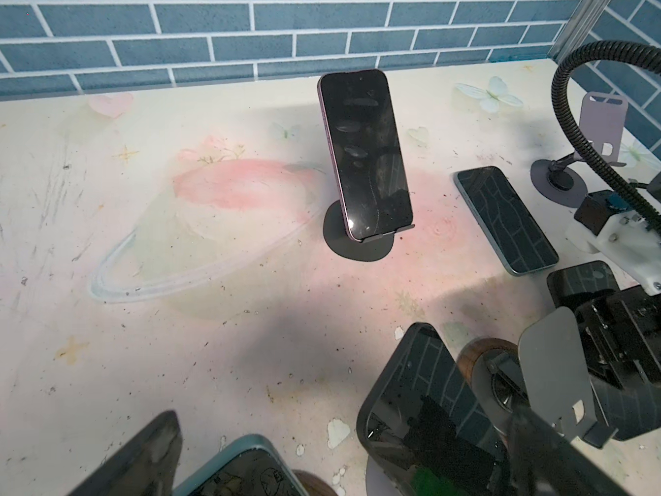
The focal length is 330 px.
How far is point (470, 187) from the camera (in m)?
0.436
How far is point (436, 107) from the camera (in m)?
0.536
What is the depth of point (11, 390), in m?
0.261
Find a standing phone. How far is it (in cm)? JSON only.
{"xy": [364, 153], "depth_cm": 31.4}
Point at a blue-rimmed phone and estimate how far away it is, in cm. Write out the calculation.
Location: (506, 220)
Opposite edges: (473, 169), (537, 271)
Size in the image = sqrt((537 - 473)**2 + (271 - 169)**2) = 120 px
Physical size ~ 14.6 cm
Distance from the camera = focal length * physical size / size in the image = 330 * 14.6 / 120 = 40.1 cm
